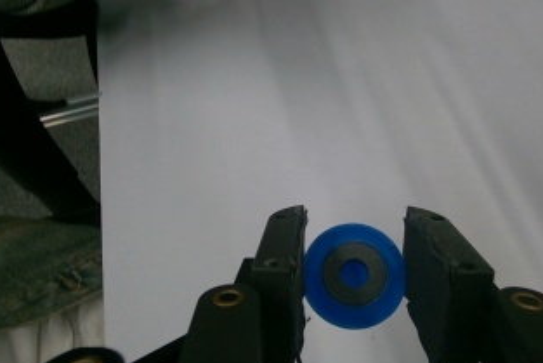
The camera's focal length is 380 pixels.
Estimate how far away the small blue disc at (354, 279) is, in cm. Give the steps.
Physical span ≈ 2.3 cm
Endpoints: (354, 224), (354, 329)
Apparent span = 329 - 224 = 105 px
Distance = focal length × physical span / apparent span = 380 × 2.3 / 105 = 8.3 cm
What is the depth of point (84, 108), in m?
1.118
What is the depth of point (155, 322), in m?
0.193
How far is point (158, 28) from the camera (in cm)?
29.1
